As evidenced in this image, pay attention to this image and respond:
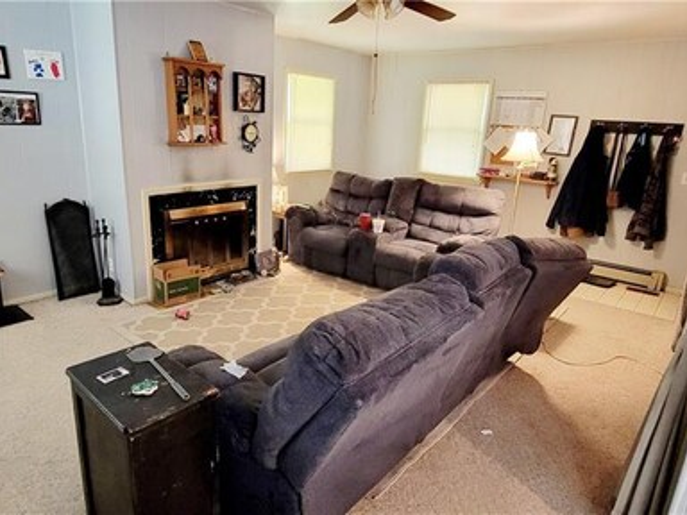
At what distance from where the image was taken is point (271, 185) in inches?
187

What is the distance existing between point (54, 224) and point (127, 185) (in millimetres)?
746

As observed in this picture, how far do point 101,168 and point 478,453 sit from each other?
3391mm

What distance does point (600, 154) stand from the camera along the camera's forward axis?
5.03 metres

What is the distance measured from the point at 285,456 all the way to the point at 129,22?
10.5 feet

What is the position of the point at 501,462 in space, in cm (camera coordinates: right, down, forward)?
(74, 96, 228)

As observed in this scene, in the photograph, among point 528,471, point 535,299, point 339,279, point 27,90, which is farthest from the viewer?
point 339,279

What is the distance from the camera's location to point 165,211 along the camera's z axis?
3.85 metres

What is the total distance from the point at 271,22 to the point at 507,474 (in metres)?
4.01

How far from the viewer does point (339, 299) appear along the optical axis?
422cm

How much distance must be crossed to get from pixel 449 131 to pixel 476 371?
4211 mm

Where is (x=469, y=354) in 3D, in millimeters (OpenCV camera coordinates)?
(572, 444, 2206)

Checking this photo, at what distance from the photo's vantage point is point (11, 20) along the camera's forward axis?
10.7 feet

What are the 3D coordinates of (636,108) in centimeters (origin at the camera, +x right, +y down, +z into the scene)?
(289, -147, 484)

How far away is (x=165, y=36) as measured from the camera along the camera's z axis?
358 cm

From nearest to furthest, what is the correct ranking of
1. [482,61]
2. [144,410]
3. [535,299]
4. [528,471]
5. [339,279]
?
[144,410]
[528,471]
[535,299]
[339,279]
[482,61]

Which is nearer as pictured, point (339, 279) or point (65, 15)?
point (65, 15)

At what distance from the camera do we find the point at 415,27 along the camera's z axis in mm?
4645

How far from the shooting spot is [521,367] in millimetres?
3193

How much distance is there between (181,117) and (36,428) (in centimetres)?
246

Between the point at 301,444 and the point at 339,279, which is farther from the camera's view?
the point at 339,279

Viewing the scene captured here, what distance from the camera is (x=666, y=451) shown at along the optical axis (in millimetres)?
1780
